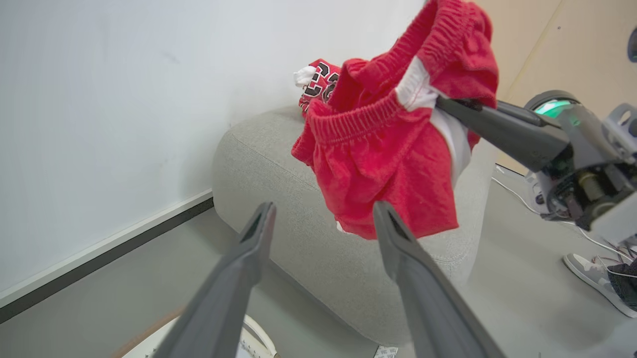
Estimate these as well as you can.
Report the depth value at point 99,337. approximately 0.456m
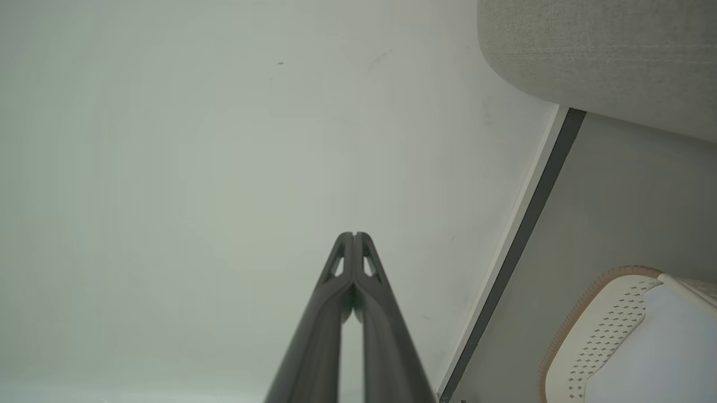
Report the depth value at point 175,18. approximately 0.423m
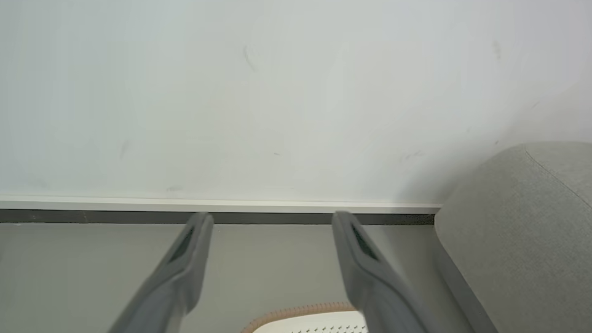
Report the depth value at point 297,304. approximately 0.558m
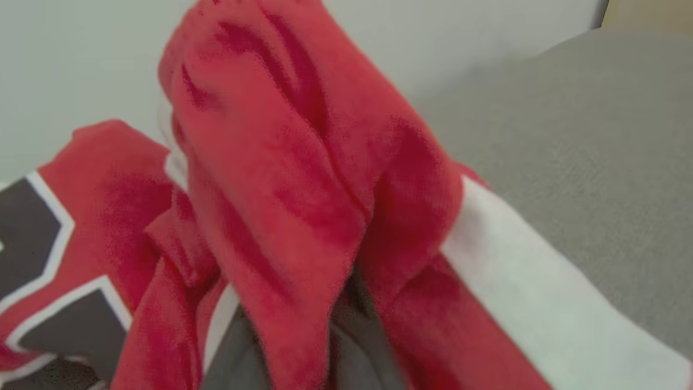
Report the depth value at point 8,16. approximately 0.263m
